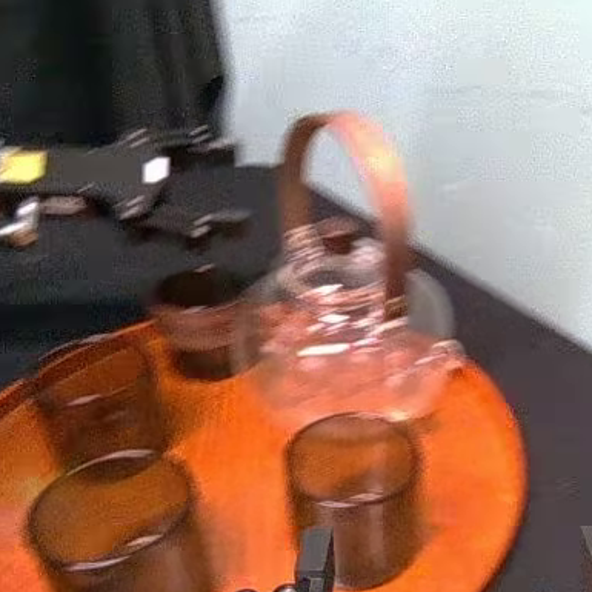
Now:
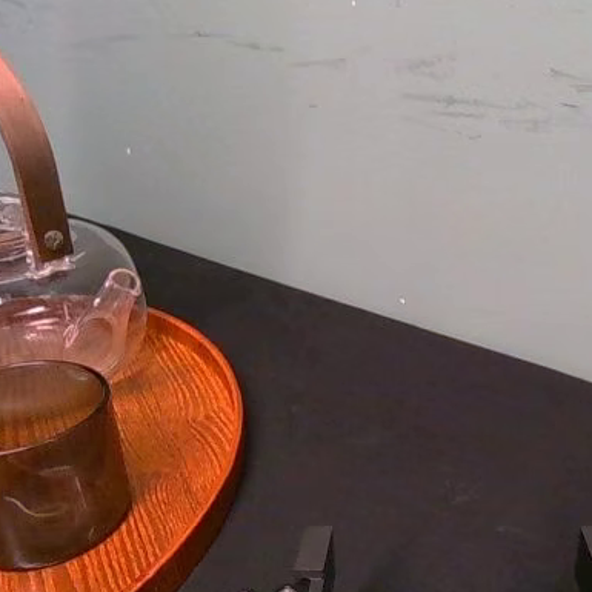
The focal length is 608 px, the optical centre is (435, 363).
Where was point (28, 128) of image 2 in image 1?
[399, 213]
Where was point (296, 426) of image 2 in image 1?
[567, 503]
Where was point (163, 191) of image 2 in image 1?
[477, 228]
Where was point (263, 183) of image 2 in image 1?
[573, 239]
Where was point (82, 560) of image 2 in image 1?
out of view
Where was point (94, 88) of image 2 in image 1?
[437, 130]
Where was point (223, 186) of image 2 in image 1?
[533, 234]
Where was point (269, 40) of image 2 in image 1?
out of view
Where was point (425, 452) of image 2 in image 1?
out of view
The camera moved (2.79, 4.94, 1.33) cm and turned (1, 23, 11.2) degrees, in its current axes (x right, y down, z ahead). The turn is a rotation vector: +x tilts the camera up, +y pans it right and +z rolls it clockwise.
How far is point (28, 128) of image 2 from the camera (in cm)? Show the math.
Same point in image 1: (399, 213)
Lens distortion: small
With the camera's turn undone = (399, 213) rotated by (-1, -23, -11.2) degrees = (103, 243)
Shift in y = 243 − 128 = 115 px
Pixels from centre = 243 − 363 = -120 px
Depth = (focal length × move down − pixels from centre × move ahead) / shift = (608 × 4.94 − (-120) × 1.33) / 115 = (3003.52 − (-159.6)) / 115 = 3163.12 / 115 = 27.5 cm
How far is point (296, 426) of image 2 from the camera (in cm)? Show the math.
Same point in image 1: (567, 503)
Lens distortion: small
With the camera's turn undone = (567, 503) rotated by (-1, -23, -11.2) degrees = (347, 508)
Shift in y = 508 − 426 = 82 px
Pixels from centre = 508 − 363 = 145 px
Depth = (focal length × move down − pixels from centre × move ahead) / shift = (608 × 4.94 − 145 × 1.33) / 82 = (3003.52 − 192.85) / 82 = 2810.67 / 82 = 34.3 cm
